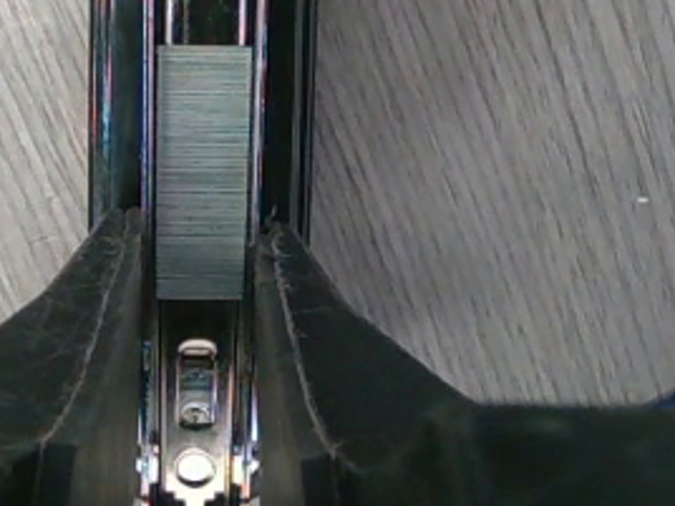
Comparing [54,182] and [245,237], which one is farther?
[54,182]

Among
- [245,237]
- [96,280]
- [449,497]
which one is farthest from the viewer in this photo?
[245,237]

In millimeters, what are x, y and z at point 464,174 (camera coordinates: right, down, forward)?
(20, -13, 163)

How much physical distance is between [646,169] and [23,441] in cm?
12.4

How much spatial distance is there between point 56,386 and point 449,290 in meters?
0.098

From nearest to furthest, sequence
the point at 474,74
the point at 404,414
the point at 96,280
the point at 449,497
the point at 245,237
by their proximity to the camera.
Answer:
the point at 449,497 → the point at 404,414 → the point at 96,280 → the point at 245,237 → the point at 474,74

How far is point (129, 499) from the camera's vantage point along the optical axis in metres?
0.100

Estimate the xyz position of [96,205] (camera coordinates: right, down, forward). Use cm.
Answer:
(-3.4, -0.7, 13.8)

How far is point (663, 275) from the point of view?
0.569 ft

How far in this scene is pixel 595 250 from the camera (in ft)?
0.559

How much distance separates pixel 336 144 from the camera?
0.522ft

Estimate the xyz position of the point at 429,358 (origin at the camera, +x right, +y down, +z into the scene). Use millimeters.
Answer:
(15, 18, 176)

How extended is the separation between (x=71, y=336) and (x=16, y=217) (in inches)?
2.80

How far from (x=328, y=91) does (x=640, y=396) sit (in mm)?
78

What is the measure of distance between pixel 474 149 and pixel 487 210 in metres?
0.011

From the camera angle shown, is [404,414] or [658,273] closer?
[404,414]

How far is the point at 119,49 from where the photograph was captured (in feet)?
0.420

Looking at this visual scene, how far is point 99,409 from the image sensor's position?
3.10 inches

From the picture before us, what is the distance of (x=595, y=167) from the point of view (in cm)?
16.5

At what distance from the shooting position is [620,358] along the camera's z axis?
0.588 ft

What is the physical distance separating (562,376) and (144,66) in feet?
0.307

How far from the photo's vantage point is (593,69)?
0.158 metres
